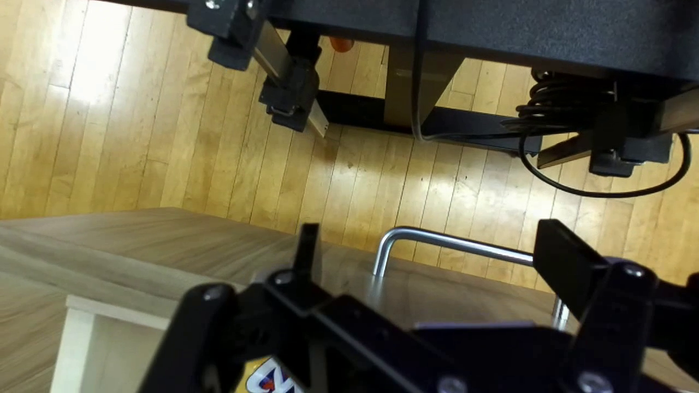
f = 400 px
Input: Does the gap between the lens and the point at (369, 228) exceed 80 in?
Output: no
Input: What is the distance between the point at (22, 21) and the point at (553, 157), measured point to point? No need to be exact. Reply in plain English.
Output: The estimated distance from the point at (553, 157) to the point at (22, 21) is 128 cm.
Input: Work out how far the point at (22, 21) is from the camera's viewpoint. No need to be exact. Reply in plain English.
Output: The range from the camera to the point at (22, 21) is 101 cm.
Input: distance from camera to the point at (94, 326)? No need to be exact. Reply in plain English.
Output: The point at (94, 326) is at a depth of 18 cm.
